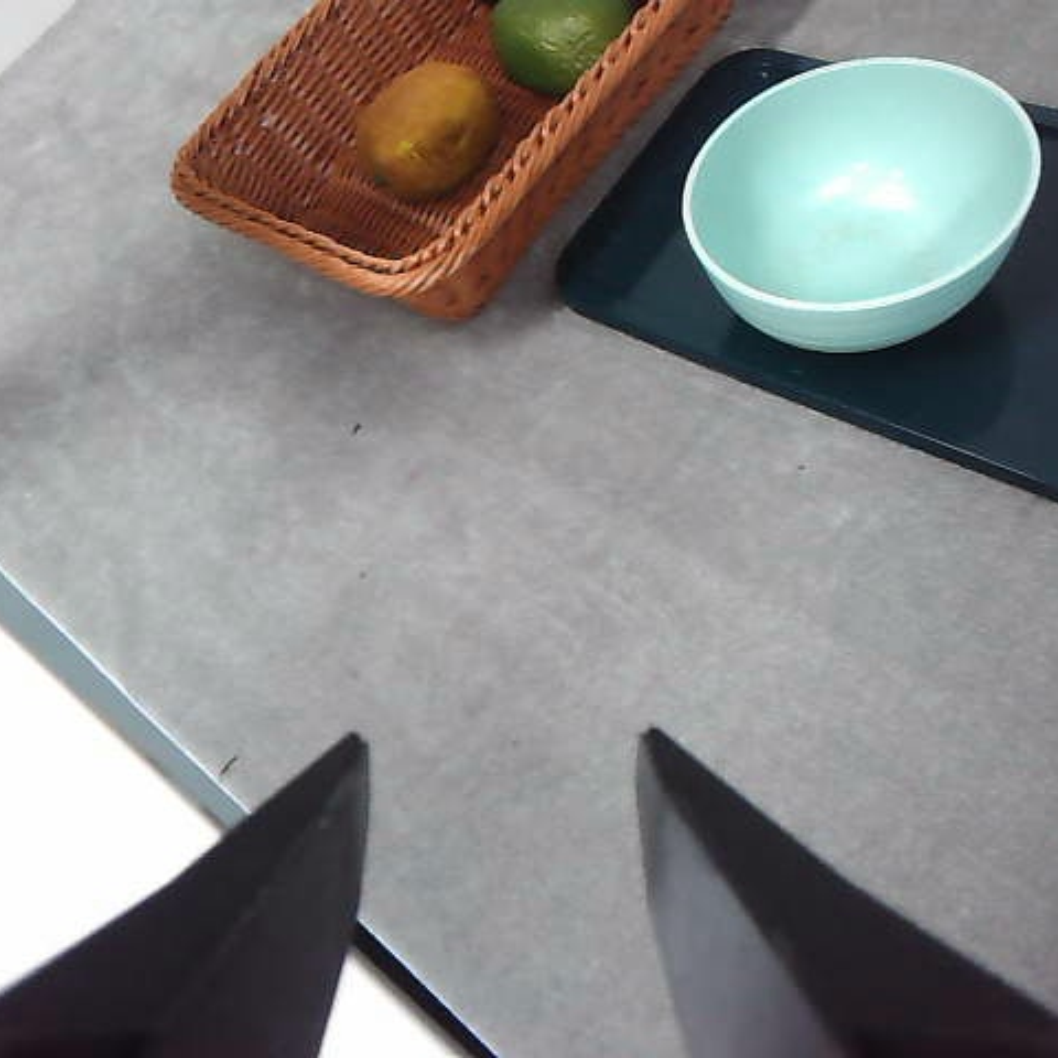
- Find the distance between the green fruit and the camera. I need it in cm.
- ~45.5 cm
- How wide does the bowl measure in cm?
- ~11.8 cm
- If you measured straight from the bowl at (860, 199) to the green fruit at (563, 36) with a ruler, what would you get in cm?
- ~15.6 cm
- From where this photo was taken, how far away is the basket in cm?
- ~53.0 cm
